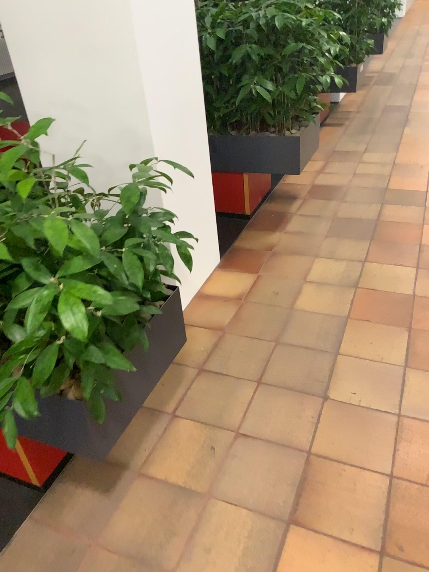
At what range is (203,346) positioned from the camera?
205 cm

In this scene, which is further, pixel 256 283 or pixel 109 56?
pixel 256 283

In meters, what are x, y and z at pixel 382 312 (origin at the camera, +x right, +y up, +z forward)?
(0.76, -0.15, 2.12)

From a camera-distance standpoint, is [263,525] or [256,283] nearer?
[263,525]

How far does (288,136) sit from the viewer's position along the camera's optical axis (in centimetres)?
275

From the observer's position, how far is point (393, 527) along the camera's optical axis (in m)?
1.32

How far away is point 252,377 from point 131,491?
2.05ft

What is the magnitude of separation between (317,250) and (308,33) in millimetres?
1132

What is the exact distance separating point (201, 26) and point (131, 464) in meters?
2.26

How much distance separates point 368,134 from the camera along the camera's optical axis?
4.40 meters

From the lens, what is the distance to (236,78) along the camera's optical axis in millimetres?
2670

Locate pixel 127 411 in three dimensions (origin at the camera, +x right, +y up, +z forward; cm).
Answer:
(-24, -37, 134)

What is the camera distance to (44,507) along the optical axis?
1.46 metres

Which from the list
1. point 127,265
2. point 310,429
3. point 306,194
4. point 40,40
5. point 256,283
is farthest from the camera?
point 306,194

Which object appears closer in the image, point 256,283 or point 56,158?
point 56,158

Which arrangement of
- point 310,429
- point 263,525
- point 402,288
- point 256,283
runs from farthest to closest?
point 256,283 → point 402,288 → point 310,429 → point 263,525

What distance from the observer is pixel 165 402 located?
1799mm

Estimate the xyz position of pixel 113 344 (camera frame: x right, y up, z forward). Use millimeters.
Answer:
(-251, -162, 1196)

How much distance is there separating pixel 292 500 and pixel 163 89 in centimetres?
154

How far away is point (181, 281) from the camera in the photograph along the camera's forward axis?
226 cm

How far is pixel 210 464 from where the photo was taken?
1.54 m

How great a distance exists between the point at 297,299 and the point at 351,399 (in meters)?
0.66

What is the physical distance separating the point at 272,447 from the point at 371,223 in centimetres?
175
